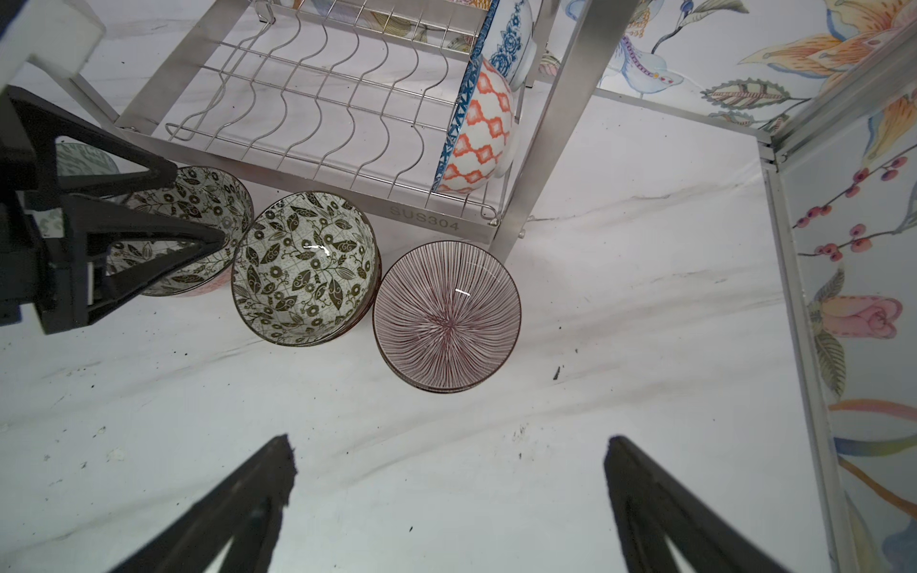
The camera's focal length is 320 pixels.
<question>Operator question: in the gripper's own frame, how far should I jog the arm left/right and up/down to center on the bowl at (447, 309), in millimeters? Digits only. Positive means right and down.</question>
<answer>3, 71</answer>
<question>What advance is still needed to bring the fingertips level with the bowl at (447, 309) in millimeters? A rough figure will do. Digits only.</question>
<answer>182</answer>
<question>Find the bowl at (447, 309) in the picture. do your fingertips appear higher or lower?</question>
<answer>lower</answer>
